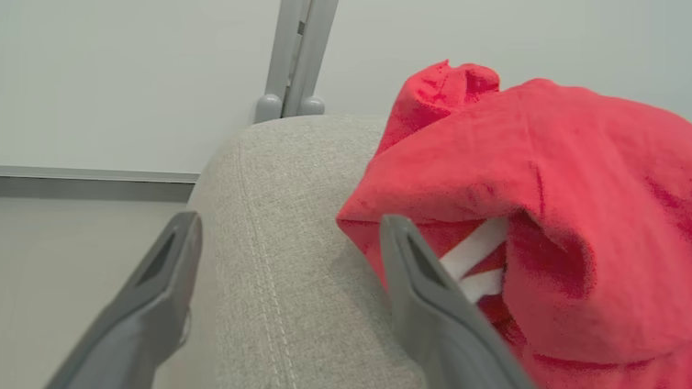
The range from the camera to the clothing @ x=606, y=265 is 14.8 centimeters.
Pixel x=510, y=213 lies at roughly 17.3 centimeters from the camera.
Pixel x=614, y=195 sits 16.6 centimeters from the camera.
